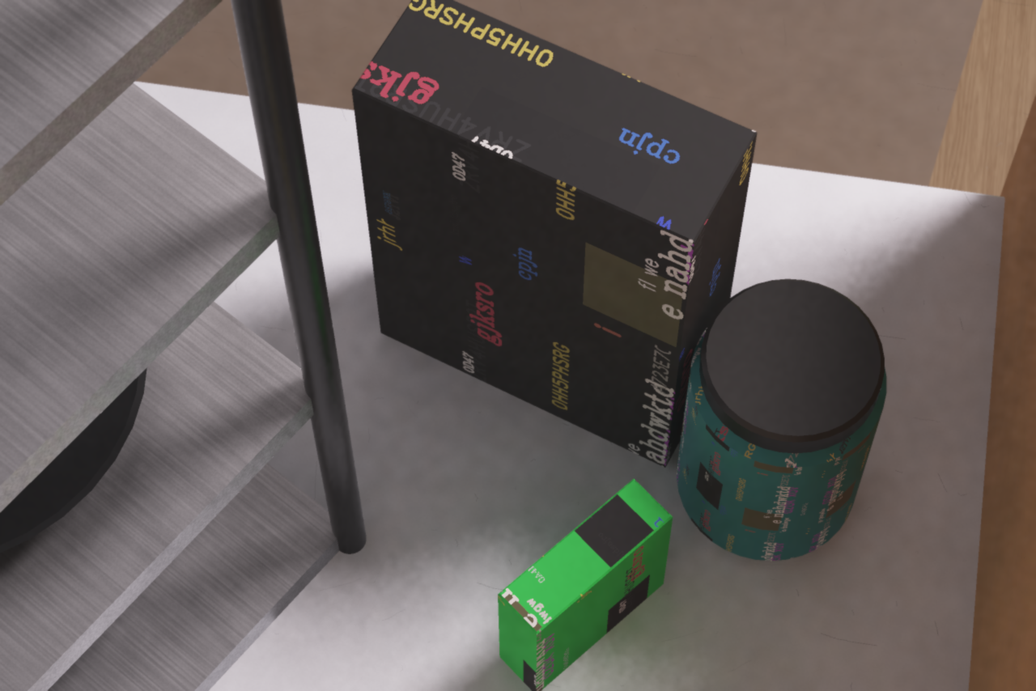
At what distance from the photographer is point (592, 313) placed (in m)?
1.01

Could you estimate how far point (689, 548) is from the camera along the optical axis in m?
1.08

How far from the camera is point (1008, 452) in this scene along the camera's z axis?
1030 millimetres

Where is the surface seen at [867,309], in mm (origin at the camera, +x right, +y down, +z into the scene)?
(170, -18, 1142)

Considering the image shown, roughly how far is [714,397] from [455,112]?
0.16 meters

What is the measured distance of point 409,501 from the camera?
3.596ft

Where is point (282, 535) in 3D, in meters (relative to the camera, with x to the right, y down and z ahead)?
(-0.108, 0.087, 1.072)

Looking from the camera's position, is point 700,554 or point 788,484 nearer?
point 788,484

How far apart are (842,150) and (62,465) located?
3.302ft

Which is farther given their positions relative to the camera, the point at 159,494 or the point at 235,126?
the point at 235,126

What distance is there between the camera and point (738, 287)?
1148 mm

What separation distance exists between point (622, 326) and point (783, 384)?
75 mm

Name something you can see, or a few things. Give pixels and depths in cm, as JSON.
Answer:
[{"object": "box", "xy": [583, 586], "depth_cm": 99.1}]

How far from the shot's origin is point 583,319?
3.331 feet

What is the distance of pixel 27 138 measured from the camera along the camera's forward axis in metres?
0.65

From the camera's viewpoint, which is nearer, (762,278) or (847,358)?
(847,358)

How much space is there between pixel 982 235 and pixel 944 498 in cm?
14.5

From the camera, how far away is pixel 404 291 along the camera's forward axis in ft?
3.55
